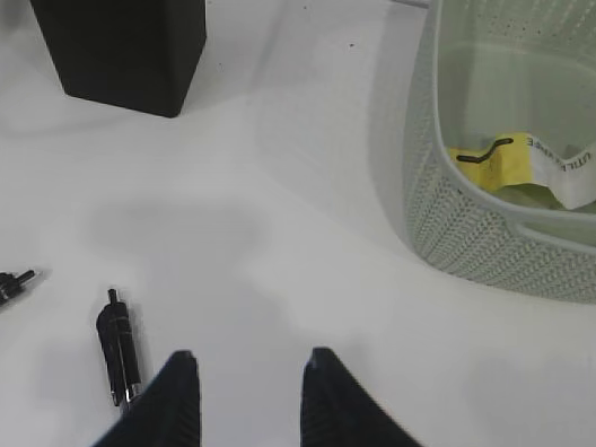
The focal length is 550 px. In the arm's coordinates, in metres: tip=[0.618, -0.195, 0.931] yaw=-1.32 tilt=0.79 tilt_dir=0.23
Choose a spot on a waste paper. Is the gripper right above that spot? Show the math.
Waste paper: at (534, 164)
Where the gripper would land: (237, 419)
Error right in the image: about 0.159 m
Error up in the image: about 0.129 m
Image right, in the arm's axes = (cos(yaw), sin(yaw)) = (cos(-1.32), sin(-1.32)) = (0.248, -0.969)
Image up, in the arm's axes = (-sin(yaw), cos(yaw)) = (0.969, 0.248)
Move = error right * image right + error up * image up = 0.159 * (0.248, -0.969) + 0.129 * (0.969, 0.248) = (0.164, -0.122) m
Target = tip + move = (0.618, -0.195) + (0.164, -0.122) = (0.782, -0.317) m
Distance to move = sqrt(0.164^2 + (-0.122)^2) = 0.204 m
Lined up (within 0.02 m)? 0.204 >= 0.02, so no
